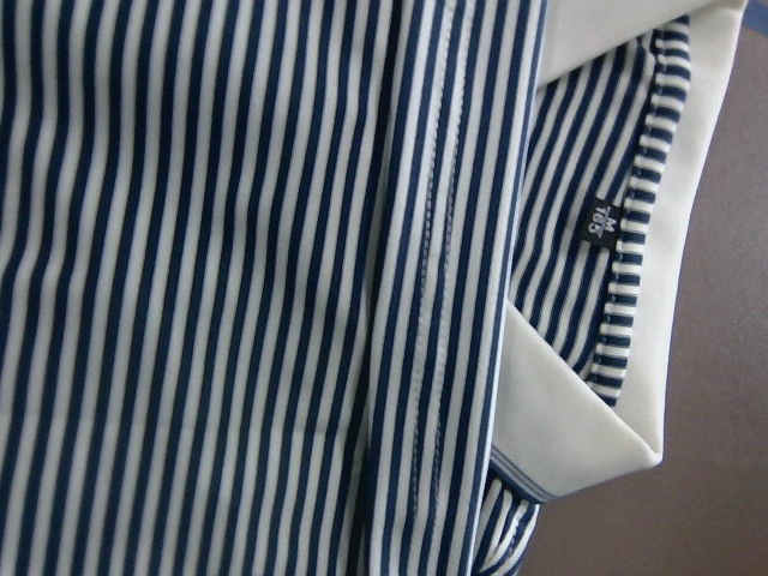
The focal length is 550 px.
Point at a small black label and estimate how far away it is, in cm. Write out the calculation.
Location: (601, 221)
Edges: (595, 244), (608, 203)
Size in pixels = sqrt((608 - 595)^2 + (244 - 203)^2) = 43 px
Physical size: about 1.4 cm
Distance = focal length * physical size / size in pixels = 550 * 1.4 / 43 = 17.9 cm
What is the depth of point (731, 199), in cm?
19.9
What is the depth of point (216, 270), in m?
0.148
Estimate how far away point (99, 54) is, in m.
0.132
